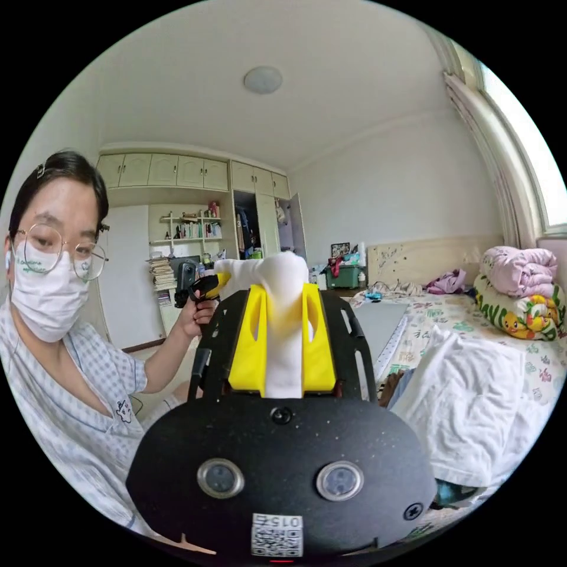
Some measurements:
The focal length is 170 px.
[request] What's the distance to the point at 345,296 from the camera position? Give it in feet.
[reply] Roughly 7.3 feet from the viewpoint.
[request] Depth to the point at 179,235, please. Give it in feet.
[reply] I'd say 8.1 feet.
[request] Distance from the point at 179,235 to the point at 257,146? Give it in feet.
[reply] About 6.8 feet, straight-line.
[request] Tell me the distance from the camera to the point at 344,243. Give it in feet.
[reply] The depth is 9.2 feet.
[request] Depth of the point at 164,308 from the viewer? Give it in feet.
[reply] About 6.6 feet.
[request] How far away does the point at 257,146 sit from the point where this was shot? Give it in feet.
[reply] 7.5 feet or so.
